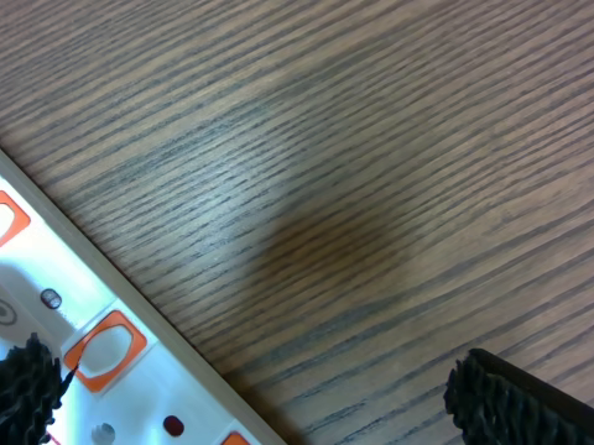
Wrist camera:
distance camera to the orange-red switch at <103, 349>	11.7 cm
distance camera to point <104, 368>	11.5 cm
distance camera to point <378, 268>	14.6 cm
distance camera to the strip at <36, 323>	10.3 cm
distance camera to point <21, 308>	10.2 cm
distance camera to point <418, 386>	14.7 cm
